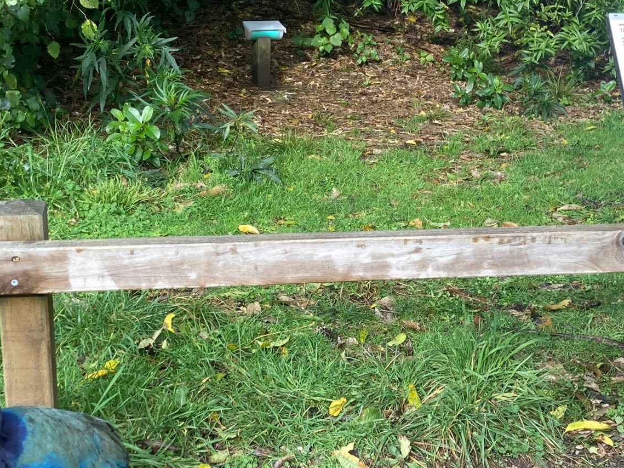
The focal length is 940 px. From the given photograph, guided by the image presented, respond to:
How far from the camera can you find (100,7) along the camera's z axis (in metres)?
6.16

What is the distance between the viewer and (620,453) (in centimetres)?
348

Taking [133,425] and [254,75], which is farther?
[254,75]

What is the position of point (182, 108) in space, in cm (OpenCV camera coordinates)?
(-79, -77, 578)

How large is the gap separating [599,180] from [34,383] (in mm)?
4122

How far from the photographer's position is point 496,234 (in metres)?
3.02

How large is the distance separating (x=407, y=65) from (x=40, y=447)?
6079 millimetres

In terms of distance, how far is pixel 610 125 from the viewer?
23.2ft

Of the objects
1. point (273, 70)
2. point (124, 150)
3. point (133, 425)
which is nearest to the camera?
point (133, 425)

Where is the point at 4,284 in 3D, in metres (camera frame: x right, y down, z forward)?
(-0.89, 0.14, 2.75)

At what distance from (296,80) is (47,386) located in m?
5.11

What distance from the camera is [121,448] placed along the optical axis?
2860 mm

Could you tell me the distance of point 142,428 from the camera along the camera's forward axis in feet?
11.3

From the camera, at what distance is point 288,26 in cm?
856

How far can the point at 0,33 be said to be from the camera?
4833 millimetres

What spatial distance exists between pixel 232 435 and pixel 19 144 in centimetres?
283

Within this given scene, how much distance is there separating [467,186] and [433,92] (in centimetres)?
204

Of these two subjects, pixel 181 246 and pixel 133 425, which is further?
pixel 133 425

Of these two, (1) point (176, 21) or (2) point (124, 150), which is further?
(1) point (176, 21)

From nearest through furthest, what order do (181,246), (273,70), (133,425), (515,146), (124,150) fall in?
(181,246) < (133,425) < (124,150) < (515,146) < (273,70)

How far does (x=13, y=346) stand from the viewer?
2.88 meters

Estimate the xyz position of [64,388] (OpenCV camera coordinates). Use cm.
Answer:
(-92, 57, 352)

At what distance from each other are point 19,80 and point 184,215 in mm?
1355
